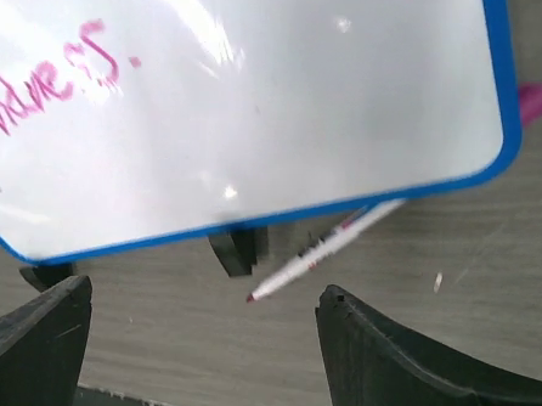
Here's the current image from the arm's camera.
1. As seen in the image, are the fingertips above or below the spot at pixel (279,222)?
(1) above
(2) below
2
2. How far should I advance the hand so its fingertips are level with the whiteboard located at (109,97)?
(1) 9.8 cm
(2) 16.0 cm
1
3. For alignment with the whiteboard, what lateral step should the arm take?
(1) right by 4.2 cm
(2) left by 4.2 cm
2
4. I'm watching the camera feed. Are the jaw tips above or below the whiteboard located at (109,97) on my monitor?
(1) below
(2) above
1
